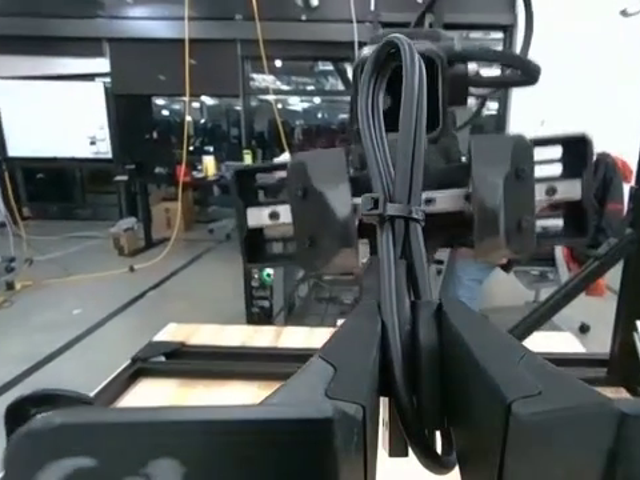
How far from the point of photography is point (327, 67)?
4265mm

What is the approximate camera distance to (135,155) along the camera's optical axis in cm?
434.7

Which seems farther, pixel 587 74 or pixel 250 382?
pixel 587 74

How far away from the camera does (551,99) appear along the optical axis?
156.40 inches

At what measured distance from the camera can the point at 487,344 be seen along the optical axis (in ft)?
0.245

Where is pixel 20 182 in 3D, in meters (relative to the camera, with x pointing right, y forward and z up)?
(-3.421, 5.319, 0.665)

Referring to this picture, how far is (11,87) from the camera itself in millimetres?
4709

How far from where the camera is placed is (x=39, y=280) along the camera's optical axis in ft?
12.371

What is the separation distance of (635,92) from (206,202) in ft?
14.328

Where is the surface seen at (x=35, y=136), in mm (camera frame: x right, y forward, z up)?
(-2947, 4807, 1076)

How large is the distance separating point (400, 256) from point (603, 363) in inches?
27.89

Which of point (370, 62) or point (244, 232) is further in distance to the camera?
point (244, 232)

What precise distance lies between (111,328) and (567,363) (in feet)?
9.185

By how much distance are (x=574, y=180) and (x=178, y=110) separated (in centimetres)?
451.7

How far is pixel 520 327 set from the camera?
60.1 cm

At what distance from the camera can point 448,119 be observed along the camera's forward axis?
0.228 metres

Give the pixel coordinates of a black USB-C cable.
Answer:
(400, 254)
